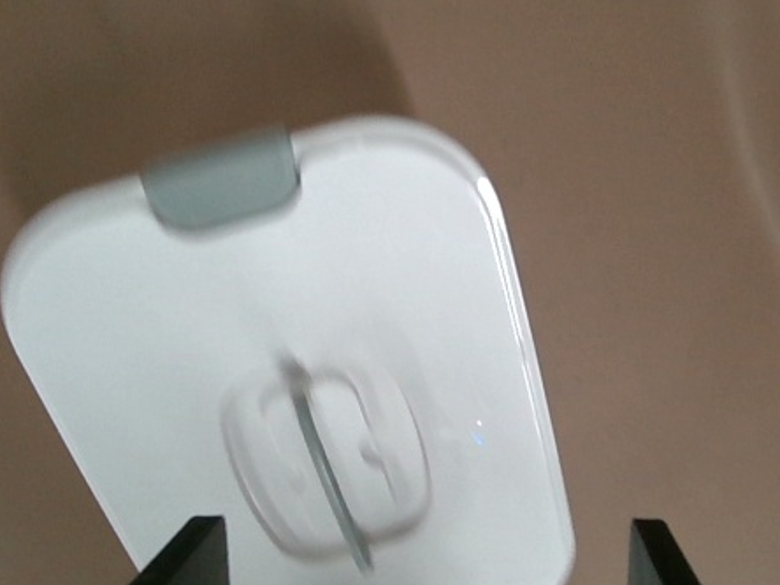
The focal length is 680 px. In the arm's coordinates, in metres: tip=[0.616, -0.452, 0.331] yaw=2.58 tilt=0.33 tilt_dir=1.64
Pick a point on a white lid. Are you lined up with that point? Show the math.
White lid: pixel (281, 397)
Where the gripper would land: (375, 301)
Gap right in the image ≈ -0.050 m
Gap up in the image ≈ -0.048 m
Image right, in the arm's axes = (cos(yaw), sin(yaw)) = (cos(2.58), sin(2.58)) = (-0.846, 0.533)
Image up, in the arm's axes = (-sin(yaw), cos(yaw)) = (-0.533, -0.846)
Move = gap right × image right + gap up × image up = -0.050 × (-0.846, 0.533) + (-0.048) × (-0.533, -0.846) = (0.068, 0.014) m
Target = tip + move = (0.616, -0.452) + (0.068, 0.014) = (0.684, -0.438) m
Distance to move = √(0.068² + 0.014²) = 0.069 m
Lined up (within 0.02 m)? 0.069 ≥ 0.02, so no
